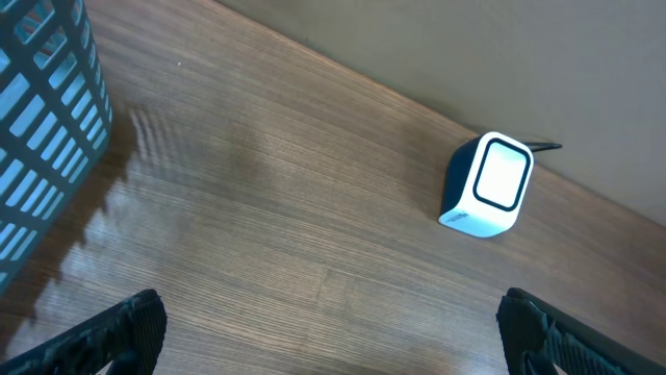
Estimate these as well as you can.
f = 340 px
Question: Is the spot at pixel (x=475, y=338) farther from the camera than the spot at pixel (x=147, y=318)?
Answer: yep

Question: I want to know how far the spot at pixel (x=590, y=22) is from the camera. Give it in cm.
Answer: around 34.4 centimetres

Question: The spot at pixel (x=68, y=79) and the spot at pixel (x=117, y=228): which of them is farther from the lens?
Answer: the spot at pixel (x=117, y=228)

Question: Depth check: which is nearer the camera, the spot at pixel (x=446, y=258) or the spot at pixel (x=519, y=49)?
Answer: the spot at pixel (x=519, y=49)

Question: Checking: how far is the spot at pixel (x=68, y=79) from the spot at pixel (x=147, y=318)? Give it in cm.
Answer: around 22.0 centimetres

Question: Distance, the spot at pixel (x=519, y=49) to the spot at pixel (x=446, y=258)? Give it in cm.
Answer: around 27.5 centimetres

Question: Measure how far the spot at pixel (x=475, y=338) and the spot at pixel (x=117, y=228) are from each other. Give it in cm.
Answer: around 44.6 centimetres

